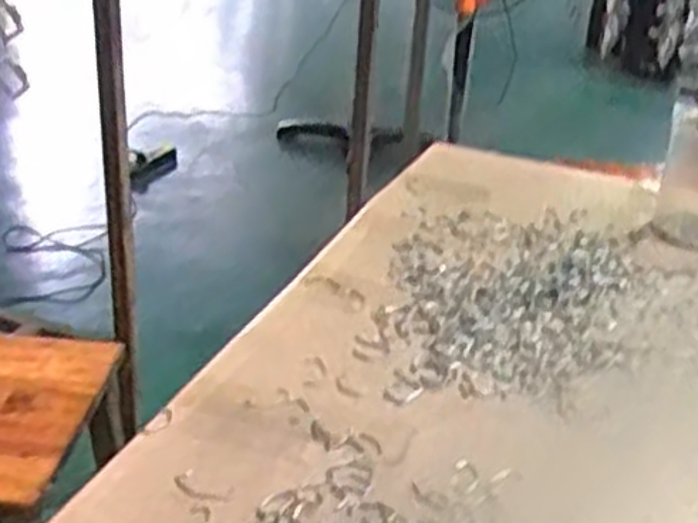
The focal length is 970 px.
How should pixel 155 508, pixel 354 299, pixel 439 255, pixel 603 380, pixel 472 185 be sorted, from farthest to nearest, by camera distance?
1. pixel 472 185
2. pixel 439 255
3. pixel 354 299
4. pixel 603 380
5. pixel 155 508

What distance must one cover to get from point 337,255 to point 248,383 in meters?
0.267

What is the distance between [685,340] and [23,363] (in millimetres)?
707

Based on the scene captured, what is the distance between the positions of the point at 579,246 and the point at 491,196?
0.538 ft

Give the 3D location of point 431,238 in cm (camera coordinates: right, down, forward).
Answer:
(9.2, -2.6, 107.3)

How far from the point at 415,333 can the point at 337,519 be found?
0.262 meters

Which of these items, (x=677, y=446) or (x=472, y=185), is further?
(x=472, y=185)

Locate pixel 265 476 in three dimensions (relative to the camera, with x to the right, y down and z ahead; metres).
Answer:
(-0.060, 0.154, 0.695)

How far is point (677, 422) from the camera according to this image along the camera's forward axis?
782 mm

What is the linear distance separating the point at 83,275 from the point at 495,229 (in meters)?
1.788

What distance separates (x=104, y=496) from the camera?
0.668 metres

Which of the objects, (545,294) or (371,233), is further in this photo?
(371,233)

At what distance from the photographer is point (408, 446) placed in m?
0.737

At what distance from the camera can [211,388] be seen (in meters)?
0.787

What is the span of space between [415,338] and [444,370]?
0.054 m

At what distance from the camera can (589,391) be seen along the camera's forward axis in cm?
82.0

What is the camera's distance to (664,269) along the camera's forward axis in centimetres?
103.5

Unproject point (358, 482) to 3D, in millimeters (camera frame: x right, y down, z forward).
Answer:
(7, 158, 692)

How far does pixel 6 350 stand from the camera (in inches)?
44.38

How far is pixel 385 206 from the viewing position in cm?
114.2

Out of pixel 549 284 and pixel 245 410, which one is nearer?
pixel 245 410

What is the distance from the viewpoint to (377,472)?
70.1 centimetres

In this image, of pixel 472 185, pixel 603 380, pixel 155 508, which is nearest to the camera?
pixel 155 508
